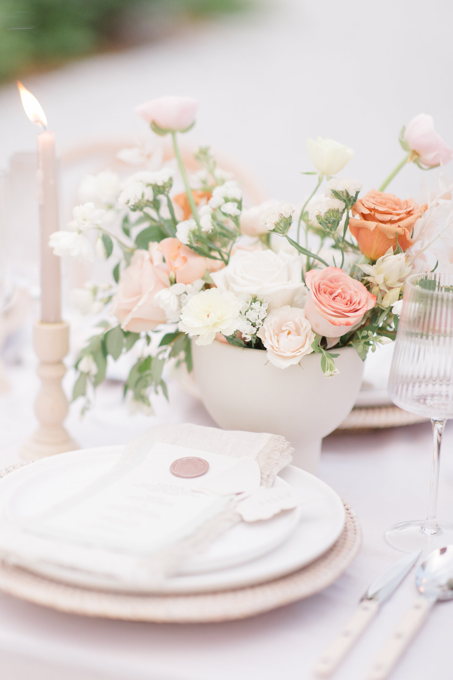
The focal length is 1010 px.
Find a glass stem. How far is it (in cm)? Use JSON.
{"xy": [434, 482], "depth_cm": 74.5}
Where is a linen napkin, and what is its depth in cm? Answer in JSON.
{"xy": [218, 443], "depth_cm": 76.7}
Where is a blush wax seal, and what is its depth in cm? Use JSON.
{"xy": [189, 467], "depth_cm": 73.0}
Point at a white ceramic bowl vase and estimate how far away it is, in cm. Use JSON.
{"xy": [278, 394], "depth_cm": 79.0}
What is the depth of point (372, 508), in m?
0.81
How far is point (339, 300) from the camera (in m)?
0.75
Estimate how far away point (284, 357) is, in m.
0.76
